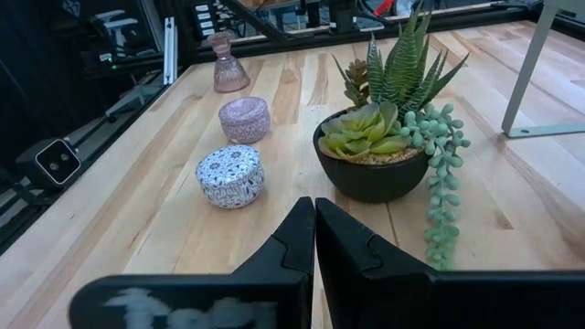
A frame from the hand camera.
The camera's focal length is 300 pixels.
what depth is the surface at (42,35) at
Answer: About 212.5 cm from the camera.
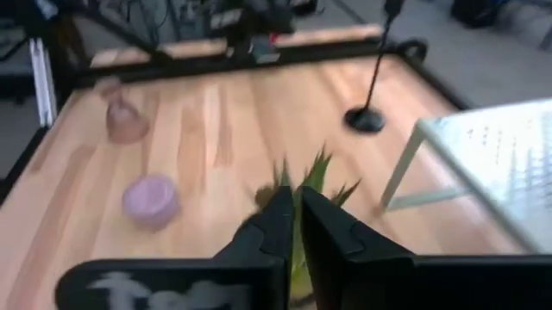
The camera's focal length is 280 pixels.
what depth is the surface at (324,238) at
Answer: About 7.5 cm from the camera.
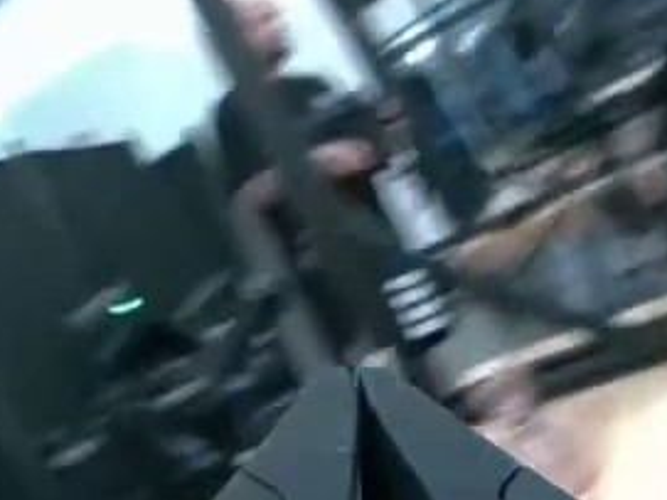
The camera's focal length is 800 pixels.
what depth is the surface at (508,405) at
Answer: About 60.1 cm from the camera.
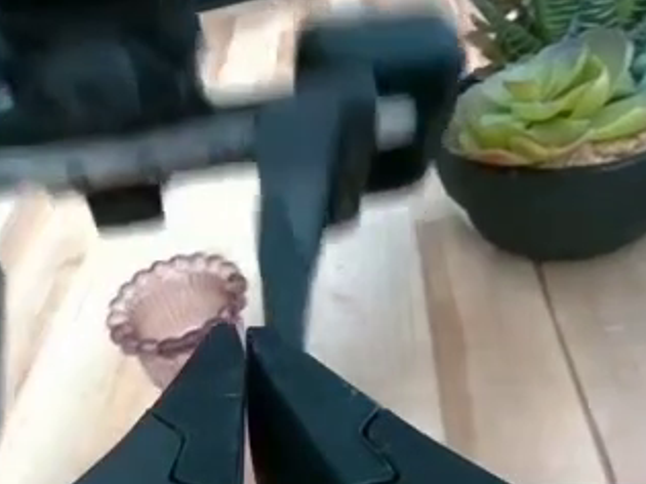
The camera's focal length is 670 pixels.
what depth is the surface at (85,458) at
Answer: About 24.9 cm from the camera.
